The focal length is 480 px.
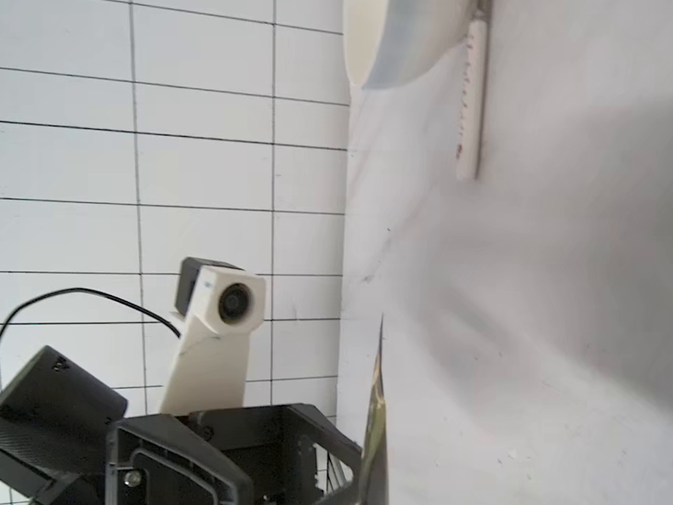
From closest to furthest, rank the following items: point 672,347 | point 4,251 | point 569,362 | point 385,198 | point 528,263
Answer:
point 672,347 < point 569,362 < point 528,263 < point 385,198 < point 4,251

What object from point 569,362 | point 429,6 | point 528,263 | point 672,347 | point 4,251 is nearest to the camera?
point 672,347

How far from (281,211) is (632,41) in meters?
0.530

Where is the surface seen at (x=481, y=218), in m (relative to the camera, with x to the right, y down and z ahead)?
(0.085, -0.018, 0.275)

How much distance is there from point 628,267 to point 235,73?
578 millimetres

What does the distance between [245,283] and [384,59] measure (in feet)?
0.476

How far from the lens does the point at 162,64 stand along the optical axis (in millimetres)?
631

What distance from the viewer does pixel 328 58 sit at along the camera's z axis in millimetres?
668

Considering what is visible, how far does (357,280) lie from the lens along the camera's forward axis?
1.898ft

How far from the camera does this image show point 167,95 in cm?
63.4

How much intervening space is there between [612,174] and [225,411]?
18.8 centimetres

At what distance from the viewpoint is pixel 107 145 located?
625mm

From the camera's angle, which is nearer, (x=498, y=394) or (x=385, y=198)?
(x=498, y=394)

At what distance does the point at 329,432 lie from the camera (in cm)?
21.1

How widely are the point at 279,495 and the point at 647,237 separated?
0.192m

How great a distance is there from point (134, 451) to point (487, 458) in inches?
7.23

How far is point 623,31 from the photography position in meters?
0.176

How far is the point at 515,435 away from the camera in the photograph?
0.228m

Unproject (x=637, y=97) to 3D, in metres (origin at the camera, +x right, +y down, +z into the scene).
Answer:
(0.107, -0.050, 0.167)

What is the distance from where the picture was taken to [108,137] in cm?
62.4

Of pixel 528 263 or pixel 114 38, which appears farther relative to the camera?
pixel 114 38

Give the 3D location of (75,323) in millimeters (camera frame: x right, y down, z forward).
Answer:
(-335, 89, 631)

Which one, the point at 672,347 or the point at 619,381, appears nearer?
the point at 672,347
